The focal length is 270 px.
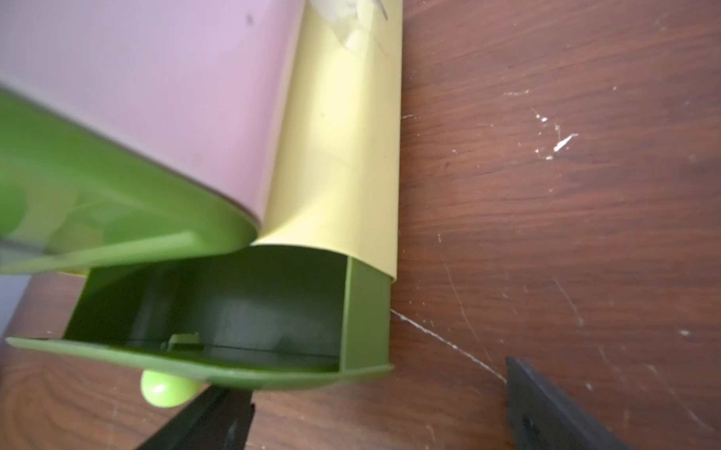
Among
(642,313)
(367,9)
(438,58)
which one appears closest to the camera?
(642,313)

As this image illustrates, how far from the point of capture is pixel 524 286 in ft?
0.34

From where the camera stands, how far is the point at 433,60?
0.17 metres

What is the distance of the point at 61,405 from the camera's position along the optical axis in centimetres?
24.7

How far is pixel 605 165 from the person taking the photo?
0.354 ft

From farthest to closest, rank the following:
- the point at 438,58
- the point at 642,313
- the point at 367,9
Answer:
the point at 438,58 → the point at 367,9 → the point at 642,313

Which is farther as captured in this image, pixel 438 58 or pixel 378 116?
pixel 438 58

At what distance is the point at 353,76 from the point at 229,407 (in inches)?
4.53

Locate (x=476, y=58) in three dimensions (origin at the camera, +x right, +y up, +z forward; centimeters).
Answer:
(7.0, 9.3, 15.6)

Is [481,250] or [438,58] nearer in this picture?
[481,250]

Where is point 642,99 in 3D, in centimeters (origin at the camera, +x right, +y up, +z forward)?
(12.2, 5.1, 11.0)

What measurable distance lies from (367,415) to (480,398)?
4.9 centimetres

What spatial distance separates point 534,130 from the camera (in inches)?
4.95

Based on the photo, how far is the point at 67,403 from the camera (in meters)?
0.24

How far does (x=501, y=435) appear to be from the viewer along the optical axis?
0.303ft

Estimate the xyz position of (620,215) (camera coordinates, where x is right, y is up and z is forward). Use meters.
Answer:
(0.101, 0.003, 0.100)

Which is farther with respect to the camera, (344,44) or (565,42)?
(565,42)

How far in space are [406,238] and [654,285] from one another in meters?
0.09

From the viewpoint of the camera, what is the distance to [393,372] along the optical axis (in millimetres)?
116

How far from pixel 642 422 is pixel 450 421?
0.06 meters

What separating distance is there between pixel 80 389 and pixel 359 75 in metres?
0.34

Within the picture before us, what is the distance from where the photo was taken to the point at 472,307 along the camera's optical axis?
0.363 feet

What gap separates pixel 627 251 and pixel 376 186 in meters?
0.10
